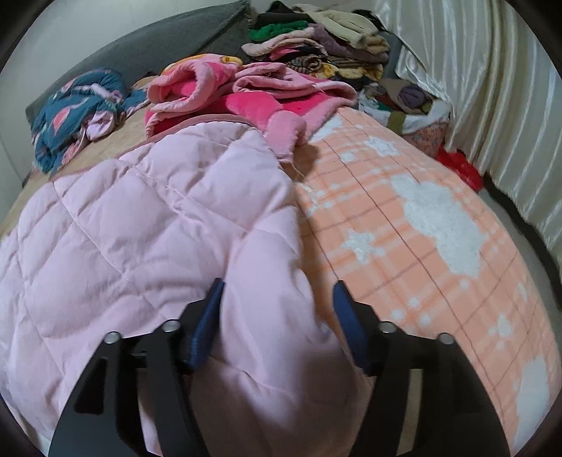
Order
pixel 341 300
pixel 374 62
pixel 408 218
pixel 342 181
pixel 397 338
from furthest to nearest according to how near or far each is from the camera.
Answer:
pixel 374 62
pixel 342 181
pixel 408 218
pixel 341 300
pixel 397 338

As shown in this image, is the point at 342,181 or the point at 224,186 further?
the point at 342,181

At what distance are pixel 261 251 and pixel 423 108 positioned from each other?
124.4 cm

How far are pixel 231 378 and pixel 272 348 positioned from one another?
23 millimetres

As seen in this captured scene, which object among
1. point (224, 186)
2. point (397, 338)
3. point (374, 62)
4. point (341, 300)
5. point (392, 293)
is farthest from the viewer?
point (374, 62)

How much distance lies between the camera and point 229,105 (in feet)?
1.149

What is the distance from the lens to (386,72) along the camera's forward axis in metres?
1.009

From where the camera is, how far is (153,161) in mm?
137

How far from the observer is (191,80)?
0.346 metres

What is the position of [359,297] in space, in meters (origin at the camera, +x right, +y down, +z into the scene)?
(0.062, 0.052, 0.155)

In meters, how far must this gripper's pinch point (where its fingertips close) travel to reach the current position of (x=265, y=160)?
0.088

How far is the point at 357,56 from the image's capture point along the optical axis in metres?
0.940

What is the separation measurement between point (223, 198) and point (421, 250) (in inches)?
6.98

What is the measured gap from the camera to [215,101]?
361 mm

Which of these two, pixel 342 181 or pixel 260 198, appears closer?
pixel 260 198

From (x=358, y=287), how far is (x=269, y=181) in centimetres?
10.7

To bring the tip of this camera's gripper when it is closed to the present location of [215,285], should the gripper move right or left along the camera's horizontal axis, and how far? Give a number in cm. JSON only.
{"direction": "left", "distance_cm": 3.3}

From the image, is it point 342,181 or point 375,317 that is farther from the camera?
point 342,181

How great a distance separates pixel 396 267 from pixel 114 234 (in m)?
0.212

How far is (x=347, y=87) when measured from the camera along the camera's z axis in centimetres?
45.0

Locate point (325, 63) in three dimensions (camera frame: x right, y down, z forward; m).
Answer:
(0.267, -0.992, 0.972)

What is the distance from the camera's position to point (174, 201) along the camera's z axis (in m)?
0.123

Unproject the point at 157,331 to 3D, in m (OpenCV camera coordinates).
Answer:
(-0.047, 0.039, 0.067)

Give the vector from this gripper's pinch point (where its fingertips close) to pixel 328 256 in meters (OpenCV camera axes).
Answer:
(0.041, -0.014, 0.053)

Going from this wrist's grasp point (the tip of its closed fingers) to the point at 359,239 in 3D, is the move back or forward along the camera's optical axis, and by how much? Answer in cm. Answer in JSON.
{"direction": "forward", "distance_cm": 6.1}

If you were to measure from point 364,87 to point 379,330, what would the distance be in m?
1.441

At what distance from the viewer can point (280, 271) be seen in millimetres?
97
